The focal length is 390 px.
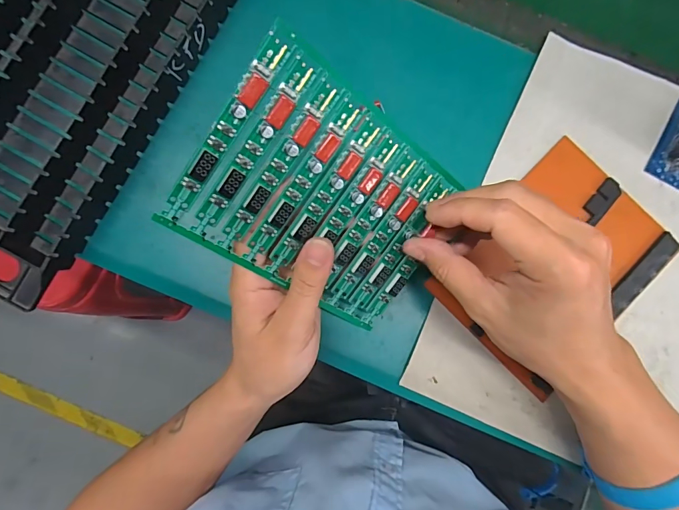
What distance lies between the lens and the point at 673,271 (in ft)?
1.057

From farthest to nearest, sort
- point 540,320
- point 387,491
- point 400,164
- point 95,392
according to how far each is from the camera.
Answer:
point 95,392
point 387,491
point 400,164
point 540,320

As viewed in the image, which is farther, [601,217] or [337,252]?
[601,217]

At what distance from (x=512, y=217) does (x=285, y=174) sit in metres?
0.125

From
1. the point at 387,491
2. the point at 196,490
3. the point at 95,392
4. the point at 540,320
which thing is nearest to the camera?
the point at 540,320

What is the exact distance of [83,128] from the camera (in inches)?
11.37

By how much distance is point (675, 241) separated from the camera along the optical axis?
1.056ft

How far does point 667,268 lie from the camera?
0.321 m

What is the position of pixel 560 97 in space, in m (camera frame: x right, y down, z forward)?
(0.183, -0.131, 0.327)

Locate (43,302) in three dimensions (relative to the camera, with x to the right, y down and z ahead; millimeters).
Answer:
(-441, 71, 573)

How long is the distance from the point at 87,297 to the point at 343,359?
521 millimetres

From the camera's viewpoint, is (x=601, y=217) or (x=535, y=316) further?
(x=601, y=217)

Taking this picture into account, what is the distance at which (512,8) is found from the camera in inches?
13.04

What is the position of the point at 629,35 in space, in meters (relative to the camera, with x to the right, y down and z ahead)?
(0.265, -0.202, 0.361)

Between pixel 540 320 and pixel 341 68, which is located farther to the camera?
pixel 341 68

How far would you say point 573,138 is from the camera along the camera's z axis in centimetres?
32.9

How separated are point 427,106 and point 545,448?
0.930 feet

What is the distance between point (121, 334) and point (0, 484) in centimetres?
48.2

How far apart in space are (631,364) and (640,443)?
0.153ft

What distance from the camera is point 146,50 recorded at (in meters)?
0.305

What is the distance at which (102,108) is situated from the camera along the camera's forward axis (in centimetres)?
29.7

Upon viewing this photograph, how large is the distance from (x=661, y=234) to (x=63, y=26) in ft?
1.661

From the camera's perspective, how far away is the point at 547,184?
0.325m
